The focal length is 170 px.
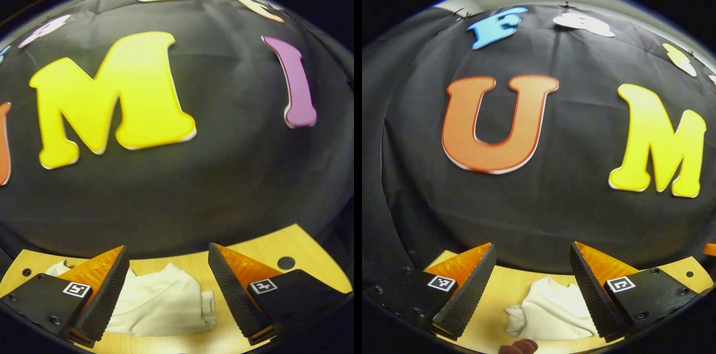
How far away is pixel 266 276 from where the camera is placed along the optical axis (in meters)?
0.07

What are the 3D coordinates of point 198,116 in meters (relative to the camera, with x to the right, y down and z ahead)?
(0.042, -0.127, 0.282)

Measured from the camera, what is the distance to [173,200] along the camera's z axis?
343 mm

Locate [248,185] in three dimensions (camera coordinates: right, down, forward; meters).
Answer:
(0.168, 0.021, 0.352)

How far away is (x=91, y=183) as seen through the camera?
1.014 feet

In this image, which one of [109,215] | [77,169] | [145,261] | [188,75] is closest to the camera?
[188,75]

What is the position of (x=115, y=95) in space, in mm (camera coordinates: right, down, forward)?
(-110, -171, 248)

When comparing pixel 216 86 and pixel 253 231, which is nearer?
pixel 216 86

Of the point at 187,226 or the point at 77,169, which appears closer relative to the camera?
the point at 77,169

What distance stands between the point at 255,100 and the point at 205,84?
0.11 meters

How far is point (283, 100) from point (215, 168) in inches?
10.06

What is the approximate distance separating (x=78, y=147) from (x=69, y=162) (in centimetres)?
4.2

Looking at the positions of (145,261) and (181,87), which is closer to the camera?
(181,87)

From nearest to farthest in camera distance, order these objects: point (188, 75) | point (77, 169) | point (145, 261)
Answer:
point (188, 75), point (77, 169), point (145, 261)

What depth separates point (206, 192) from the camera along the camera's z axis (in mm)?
344

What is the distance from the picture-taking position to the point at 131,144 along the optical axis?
28.5 centimetres

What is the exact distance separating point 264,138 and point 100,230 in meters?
0.46

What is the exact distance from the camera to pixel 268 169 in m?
0.34

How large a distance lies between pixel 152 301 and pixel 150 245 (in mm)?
174

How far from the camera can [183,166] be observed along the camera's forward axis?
0.31 m

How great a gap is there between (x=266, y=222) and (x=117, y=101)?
1.681ft

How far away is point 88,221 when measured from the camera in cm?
34.5

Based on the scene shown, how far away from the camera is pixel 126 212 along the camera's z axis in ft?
1.12
